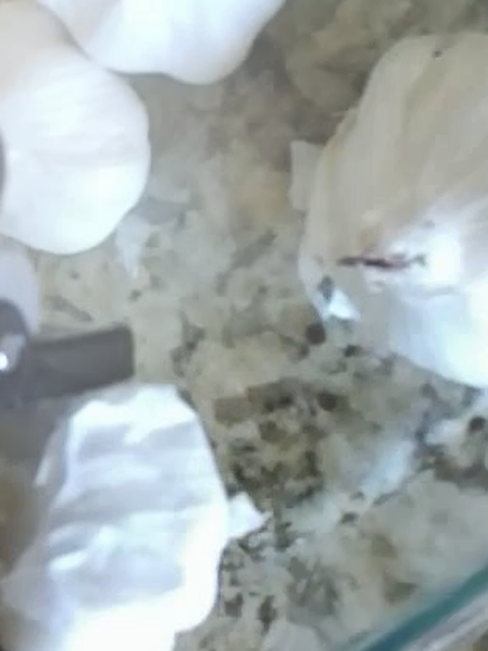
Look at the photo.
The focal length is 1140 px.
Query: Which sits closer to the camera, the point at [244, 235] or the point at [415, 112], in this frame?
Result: point at [415, 112]
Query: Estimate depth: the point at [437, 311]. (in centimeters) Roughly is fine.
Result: 20
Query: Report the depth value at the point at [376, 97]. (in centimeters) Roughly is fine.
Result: 20
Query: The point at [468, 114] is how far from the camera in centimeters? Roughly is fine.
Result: 19
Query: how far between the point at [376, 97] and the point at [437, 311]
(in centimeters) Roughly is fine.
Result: 4
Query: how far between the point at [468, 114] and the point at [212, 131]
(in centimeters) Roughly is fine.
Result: 7
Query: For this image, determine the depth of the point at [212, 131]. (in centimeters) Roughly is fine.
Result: 25
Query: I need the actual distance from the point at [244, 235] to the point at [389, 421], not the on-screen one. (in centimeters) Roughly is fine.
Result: 5
